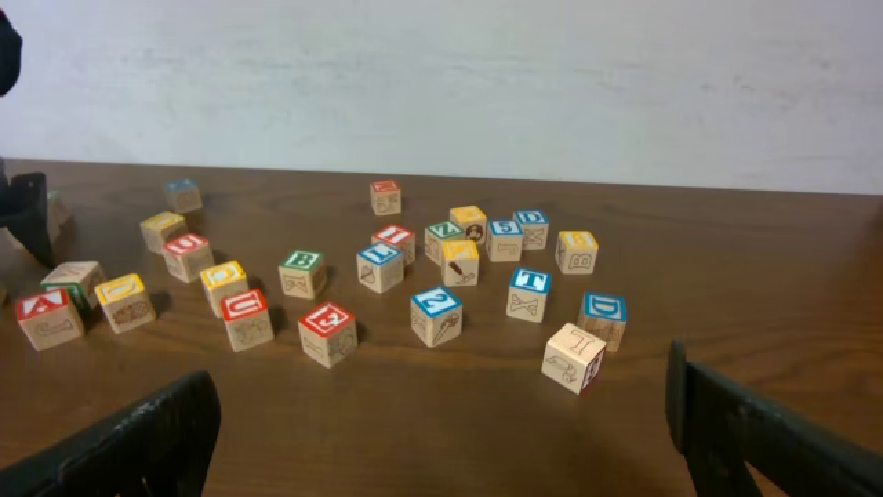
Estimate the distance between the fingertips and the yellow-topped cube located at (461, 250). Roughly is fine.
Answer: 31 centimetres.
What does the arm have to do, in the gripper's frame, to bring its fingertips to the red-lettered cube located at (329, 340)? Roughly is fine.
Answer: Left 8 centimetres, down 11 centimetres and forward 18 centimetres.
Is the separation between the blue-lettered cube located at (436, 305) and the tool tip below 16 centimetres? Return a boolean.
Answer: False
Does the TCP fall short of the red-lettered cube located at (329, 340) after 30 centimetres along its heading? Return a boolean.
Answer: False
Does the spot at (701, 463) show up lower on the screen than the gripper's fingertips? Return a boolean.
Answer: True.
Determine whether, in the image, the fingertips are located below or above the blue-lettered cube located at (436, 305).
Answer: Below.
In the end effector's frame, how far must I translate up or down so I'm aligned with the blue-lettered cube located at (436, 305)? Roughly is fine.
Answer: Down 11 centimetres.
